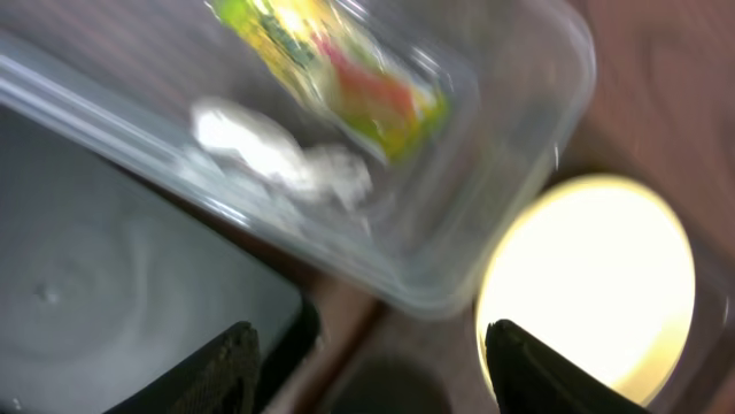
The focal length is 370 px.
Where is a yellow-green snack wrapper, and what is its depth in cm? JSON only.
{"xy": [346, 78], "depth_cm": 21.7}
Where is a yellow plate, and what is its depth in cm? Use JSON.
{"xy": [588, 282], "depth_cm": 28.4}
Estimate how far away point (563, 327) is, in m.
0.29
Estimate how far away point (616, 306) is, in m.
0.29
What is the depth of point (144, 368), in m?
0.23
